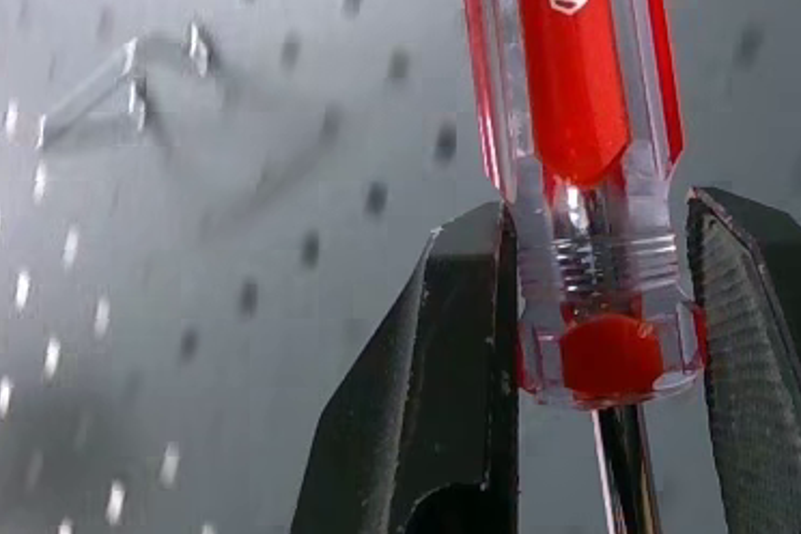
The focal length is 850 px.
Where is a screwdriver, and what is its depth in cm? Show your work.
Location: (575, 87)
Edge pixels: (486, 164), (680, 140)
Span in the image = √((680 - 486)² + (164 - 140)²) = 195 px
Real span ≈ 2.3 cm
Distance = focal length × real span / span in the image = 850 × 2.3 / 195 = 10.0 cm
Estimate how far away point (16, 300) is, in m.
0.26
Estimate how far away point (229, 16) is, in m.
0.24
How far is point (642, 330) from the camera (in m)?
0.09
